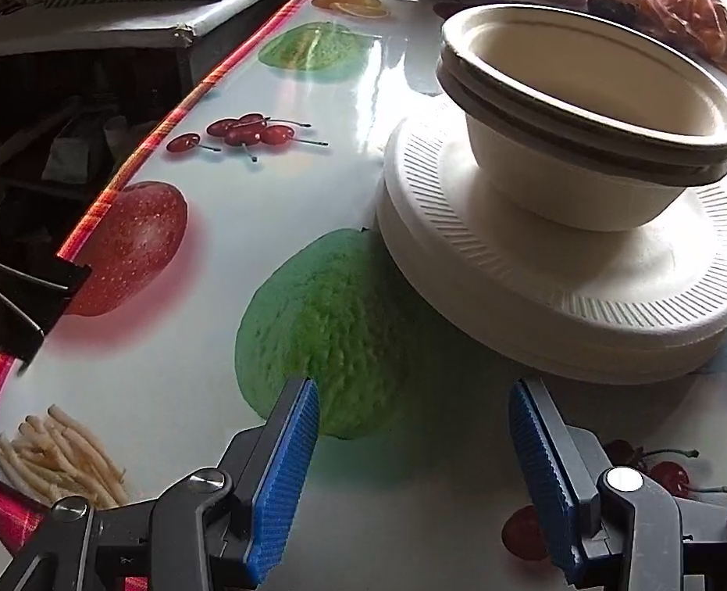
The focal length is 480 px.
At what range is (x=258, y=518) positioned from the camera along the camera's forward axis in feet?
0.247

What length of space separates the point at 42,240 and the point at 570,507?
3.220 ft

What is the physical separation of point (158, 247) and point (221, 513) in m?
0.144

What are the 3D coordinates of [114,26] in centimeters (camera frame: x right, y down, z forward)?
(-25.7, -26.0, 37.8)

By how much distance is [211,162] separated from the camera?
227mm

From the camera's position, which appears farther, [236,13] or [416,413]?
[236,13]

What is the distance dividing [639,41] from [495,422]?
0.197m

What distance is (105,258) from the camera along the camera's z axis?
189 mm

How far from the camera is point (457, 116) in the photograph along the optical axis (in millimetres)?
221

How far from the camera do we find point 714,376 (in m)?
0.155

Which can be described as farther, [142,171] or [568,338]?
[142,171]

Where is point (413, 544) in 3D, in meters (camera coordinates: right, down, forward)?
(0.013, 0.071, 0.124)

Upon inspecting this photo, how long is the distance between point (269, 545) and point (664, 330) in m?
0.132

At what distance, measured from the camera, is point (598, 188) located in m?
0.146

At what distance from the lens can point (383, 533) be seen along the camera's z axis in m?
0.126

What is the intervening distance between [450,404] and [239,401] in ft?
0.226

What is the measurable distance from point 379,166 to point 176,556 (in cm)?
19.8

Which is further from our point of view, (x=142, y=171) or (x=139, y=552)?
(x=142, y=171)

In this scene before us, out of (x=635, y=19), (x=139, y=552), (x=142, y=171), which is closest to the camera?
(x=139, y=552)

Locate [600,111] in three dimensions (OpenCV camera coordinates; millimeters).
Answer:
(118, -92, 207)

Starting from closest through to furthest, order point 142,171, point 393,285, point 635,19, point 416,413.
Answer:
point 416,413 < point 393,285 < point 142,171 < point 635,19

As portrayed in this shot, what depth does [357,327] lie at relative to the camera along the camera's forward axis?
0.171 m

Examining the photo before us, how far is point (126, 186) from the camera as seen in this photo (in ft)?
0.715
